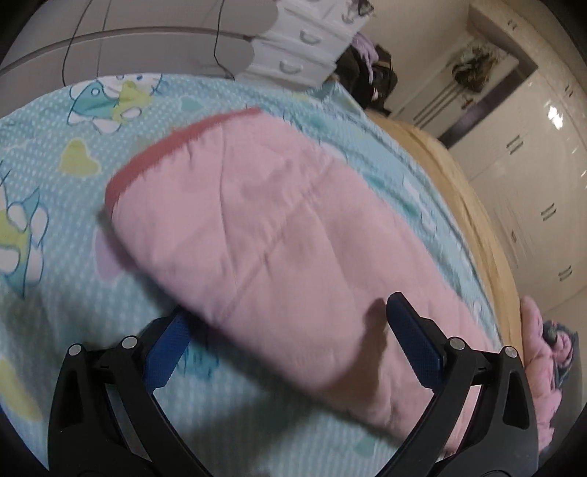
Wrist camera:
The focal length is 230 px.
What is the depth value of the spot at pixel 331,100?
A. 0.33 m
B. 0.67 m
Answer: A. 0.33 m
How far does the camera sit from the spot at pixel 348,392?
A. 0.05 m
B. 0.03 m
C. 0.09 m
Answer: C. 0.09 m
Of the spot at pixel 343,141 and the spot at pixel 301,397, which has the smaller depth?
A. the spot at pixel 301,397
B. the spot at pixel 343,141
Answer: A. the spot at pixel 301,397
what's the real distance the spot at pixel 331,100 to the spot at pixel 217,336
A. 0.38 m
B. 0.24 m
Answer: A. 0.38 m
Does the spot at pixel 217,336 fall at a range of less than 0.2 m from the camera?
A. Yes
B. No
Answer: A. Yes
Please report the distance between the lens and the spot at pixel 212,390.
A. 0.08 m
B. 0.32 m
C. 0.16 m
D. 0.04 m
Answer: A. 0.08 m
Could you estimate how far the spot at pixel 187,365 is from the camera?
A. 0.12 m
B. 0.08 m
Answer: B. 0.08 m
